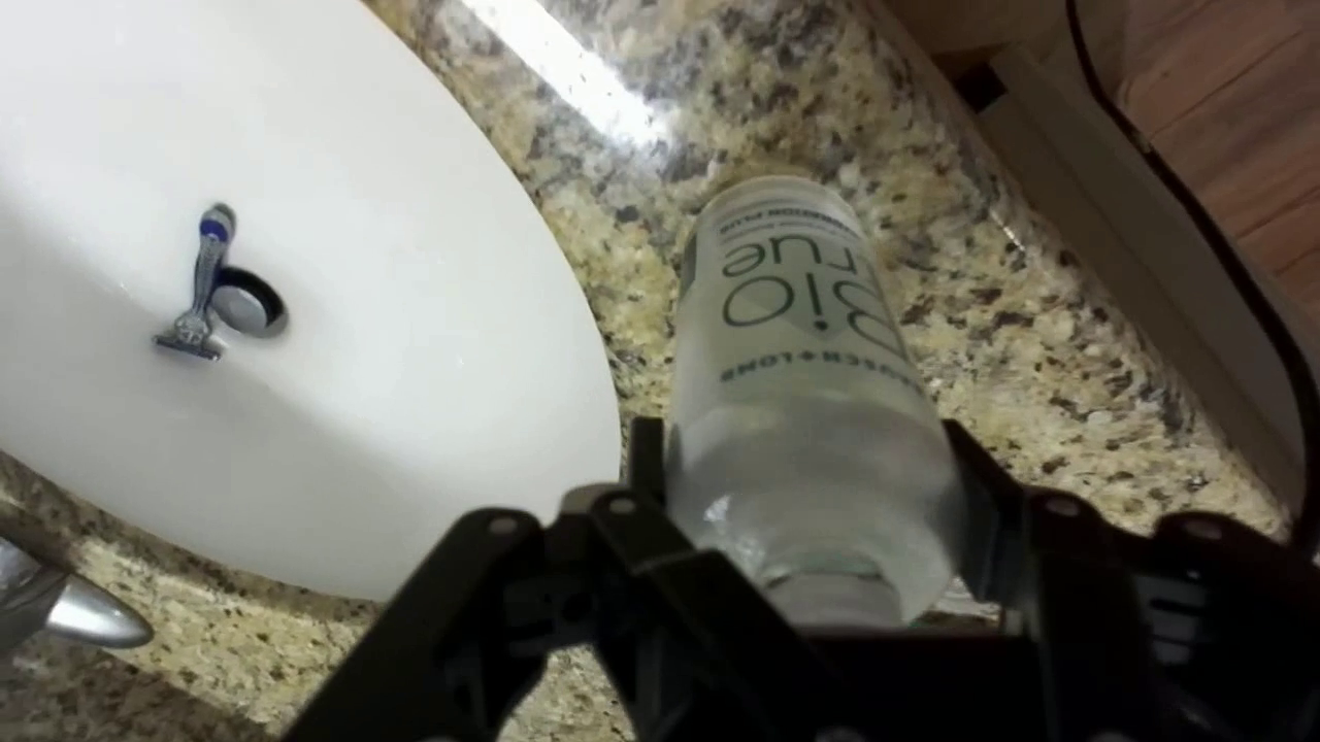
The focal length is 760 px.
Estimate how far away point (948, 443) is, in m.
0.14
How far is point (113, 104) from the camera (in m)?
0.40
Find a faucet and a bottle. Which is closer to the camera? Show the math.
Faucet: pixel (53, 601), depth ~ 42.4 cm
Bottle: pixel (809, 457), depth ~ 12.9 cm
Compare the depths: 12.9 < 42.4
Closer: bottle
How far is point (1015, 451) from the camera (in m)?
0.28
